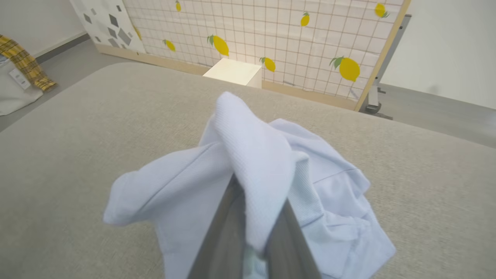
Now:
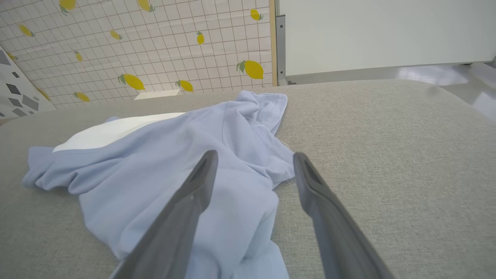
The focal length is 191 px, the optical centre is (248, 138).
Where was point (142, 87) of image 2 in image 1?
[227, 53]
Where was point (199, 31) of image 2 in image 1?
[306, 12]
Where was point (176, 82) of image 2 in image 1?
[260, 58]
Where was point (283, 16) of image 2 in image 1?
[409, 17]
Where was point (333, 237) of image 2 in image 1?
on the gripper
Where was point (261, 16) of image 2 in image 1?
[386, 14]
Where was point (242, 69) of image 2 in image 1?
[336, 65]
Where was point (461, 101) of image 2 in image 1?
out of view
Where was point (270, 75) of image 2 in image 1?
[365, 81]
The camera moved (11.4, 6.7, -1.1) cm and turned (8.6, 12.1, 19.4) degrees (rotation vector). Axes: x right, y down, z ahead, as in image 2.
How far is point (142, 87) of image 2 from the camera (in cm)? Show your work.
Match in image 1: (227, 53)
Lens distortion: small
Without the rotation = (227, 53) rotated by (-8.6, -12.1, -19.4) degrees = (164, 99)
Shift in x = 164 - 142 = 22 px
Pixels from centre = 164 - 248 = -84 px
Depth = (focal length × move right - pixels from centre × move ahead) / shift = (191 × 11.4 - (-84) × (-1.1)) / 22 = (2177.4 - 92.4) / 22 = 2085 / 22 = 94.8 cm
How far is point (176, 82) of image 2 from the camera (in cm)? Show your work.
Match in image 1: (260, 58)
Lens distortion: small
Without the rotation = (260, 58) rotated by (-8.6, -12.1, -19.4) degrees = (199, 95)
Shift in x = 199 - 176 = 23 px
Pixels from centre = 199 - 248 = -49 px
Depth = (focal length × move right - pixels from centre × move ahead) / shift = (191 × 11.4 - (-49) × (-1.1)) / 23 = (2177.4 - 53.9) / 23 = 2123.5 / 23 = 92.3 cm
